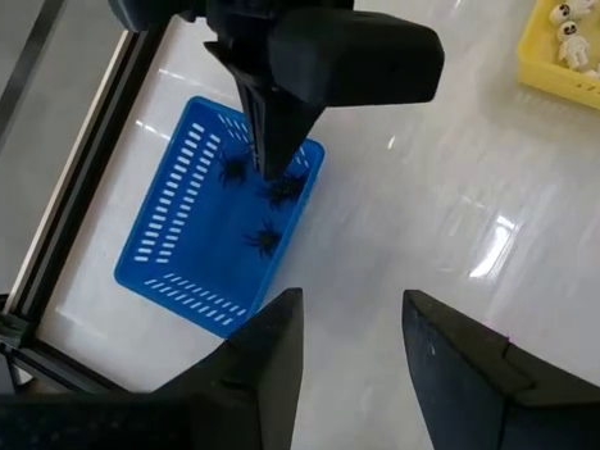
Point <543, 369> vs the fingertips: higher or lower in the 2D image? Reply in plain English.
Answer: Point <543, 369> is lower in the 2D image.
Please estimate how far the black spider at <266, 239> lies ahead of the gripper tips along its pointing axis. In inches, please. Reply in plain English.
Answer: 8.8 inches or so.
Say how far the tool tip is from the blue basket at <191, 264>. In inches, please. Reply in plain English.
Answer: About 10.7 inches from the blue basket at <191, 264>.
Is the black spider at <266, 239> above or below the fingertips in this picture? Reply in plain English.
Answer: The black spider at <266, 239> appears above the fingertips in the picture.
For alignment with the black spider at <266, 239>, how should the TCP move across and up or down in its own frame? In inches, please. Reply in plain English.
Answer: It's 2.1 inches left and 2.6 inches down.
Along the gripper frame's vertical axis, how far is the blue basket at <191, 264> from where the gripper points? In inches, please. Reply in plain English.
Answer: It's 3.5 inches down in the gripper's frame.
